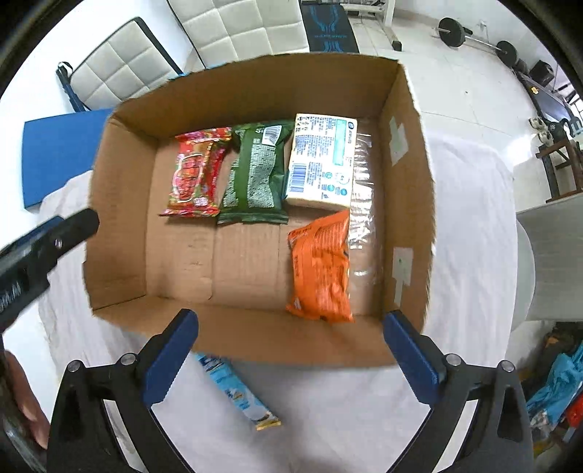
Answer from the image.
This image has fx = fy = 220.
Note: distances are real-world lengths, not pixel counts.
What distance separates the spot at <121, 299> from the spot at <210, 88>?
Around 27.4 cm
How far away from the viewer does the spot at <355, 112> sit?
Around 21.8 cm
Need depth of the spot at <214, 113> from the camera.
Around 22.8 cm
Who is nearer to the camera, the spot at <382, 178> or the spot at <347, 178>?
The spot at <347, 178>
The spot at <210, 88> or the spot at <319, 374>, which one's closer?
The spot at <210, 88>
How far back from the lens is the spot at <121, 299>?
Around 22.7 cm
